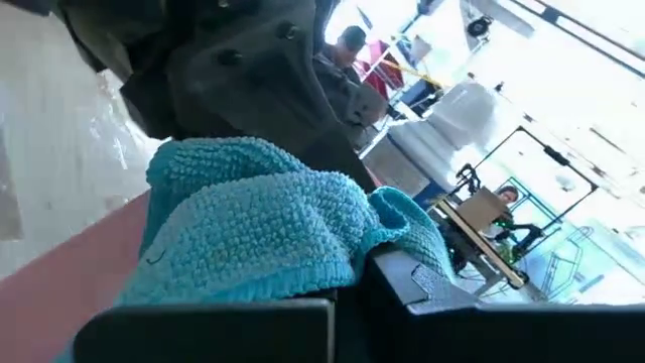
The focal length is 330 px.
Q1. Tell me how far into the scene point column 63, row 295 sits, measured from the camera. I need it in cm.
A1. In camera coordinates, point column 63, row 295 has a depth of 15.8cm.

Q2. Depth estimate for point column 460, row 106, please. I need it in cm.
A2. Measured from the camera, point column 460, row 106 is 20.3cm away.

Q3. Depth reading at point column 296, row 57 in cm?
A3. Looking through the camera, point column 296, row 57 is about 10.7cm away.

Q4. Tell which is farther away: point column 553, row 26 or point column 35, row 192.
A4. In this photo, of point column 553, row 26 and point column 35, row 192, the more distant one is point column 553, row 26.

